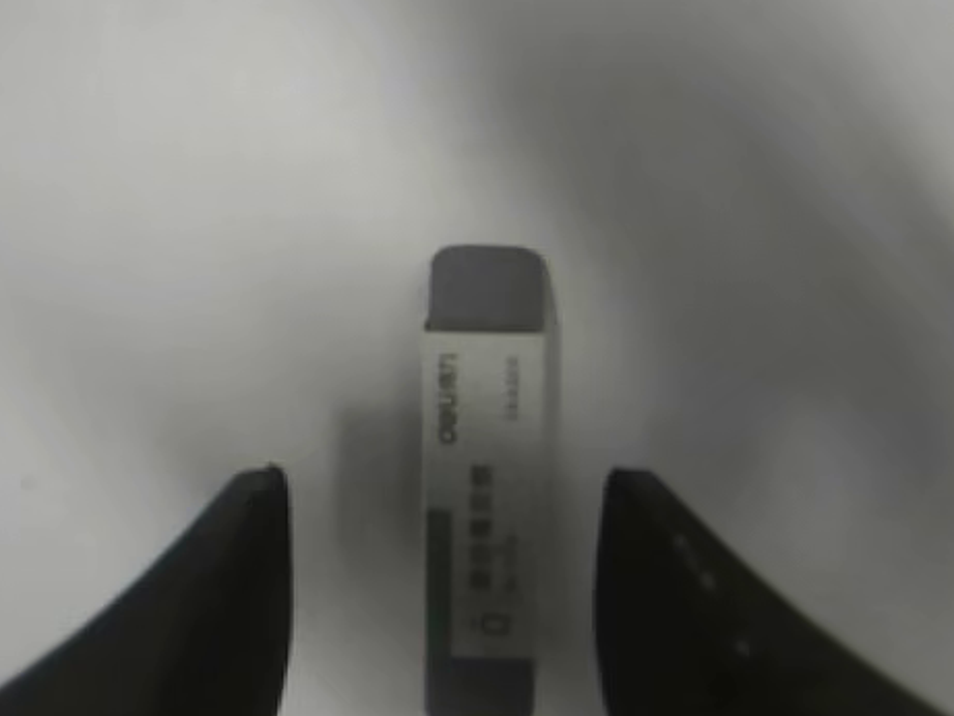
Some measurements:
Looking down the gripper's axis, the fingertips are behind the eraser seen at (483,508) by 1.4 centimeters.
